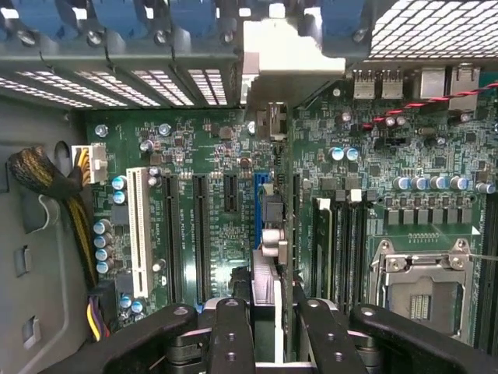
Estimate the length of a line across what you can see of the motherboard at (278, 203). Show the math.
Actual size ≈ 27.4 cm
Endpoints: (93, 194), (485, 215)
Apparent size = √((485 − 93)² + (215 − 194)²) = 393 px
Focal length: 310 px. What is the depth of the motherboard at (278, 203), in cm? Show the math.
Depth = focal length × actual size / apparent size = 310 × 27.4 / 393 = 21.6 cm
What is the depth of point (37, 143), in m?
0.162
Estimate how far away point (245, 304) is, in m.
0.111
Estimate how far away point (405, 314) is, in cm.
22.0
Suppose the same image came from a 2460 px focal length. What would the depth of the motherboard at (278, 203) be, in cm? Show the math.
Depth = focal length × actual size / apparent size = 2460 × 27.4 / 393 = 171.5 cm
